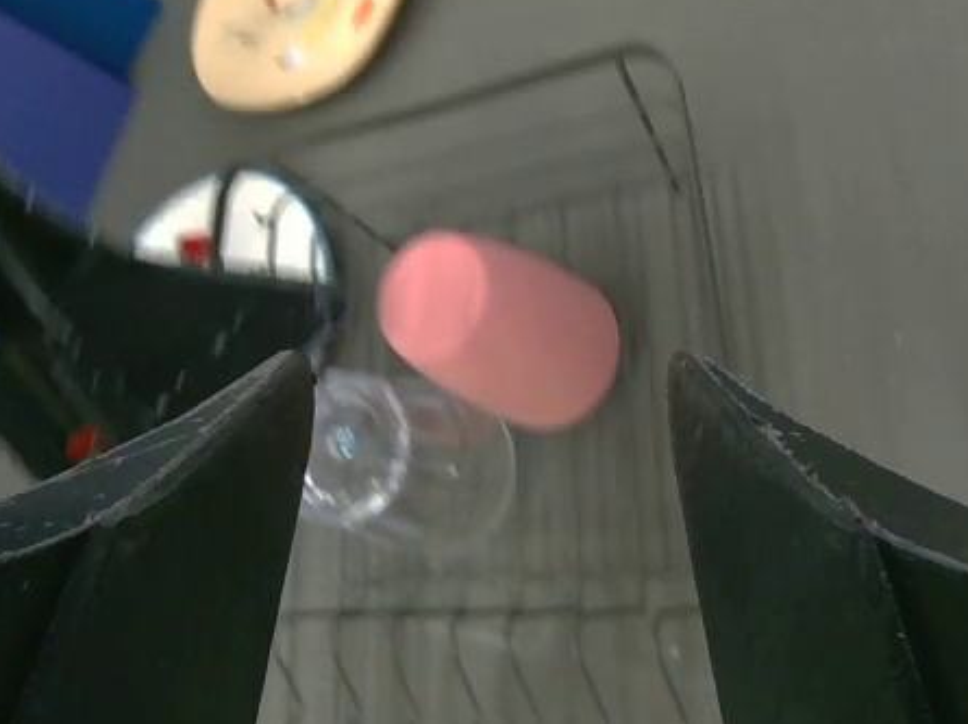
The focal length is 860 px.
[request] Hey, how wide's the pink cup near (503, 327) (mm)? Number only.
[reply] 69
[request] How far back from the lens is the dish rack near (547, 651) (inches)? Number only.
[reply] 15.9
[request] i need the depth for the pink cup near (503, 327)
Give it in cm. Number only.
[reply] 34.5
